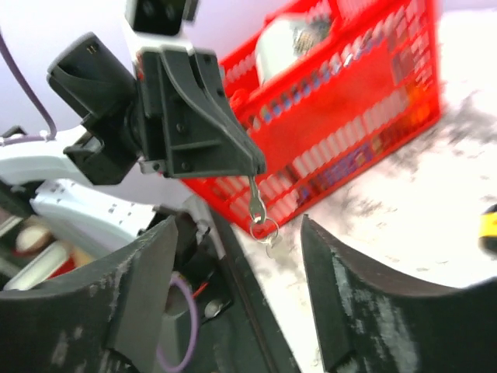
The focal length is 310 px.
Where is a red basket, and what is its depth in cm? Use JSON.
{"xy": [361, 95], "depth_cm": 42.3}
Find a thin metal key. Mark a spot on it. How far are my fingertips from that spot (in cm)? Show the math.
Where the fingertips would meet: at (238, 228), depth: about 14.9 cm
Thin metal key: at (256, 206), depth: about 20.8 cm
Forward = object depth - fingertip depth = 20.8 - 14.9 = 5.9 cm
Right of the fingertips: about 1.0 cm
Down from the fingertips: about -0.7 cm
Total distance = sqrt(forward^2 + right^2 + down^2) = sqrt(5.9^2 + 1.0^2 + (-0.7)^2) = 6.0 cm
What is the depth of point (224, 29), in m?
0.658
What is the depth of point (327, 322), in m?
0.104
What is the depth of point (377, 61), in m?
0.400
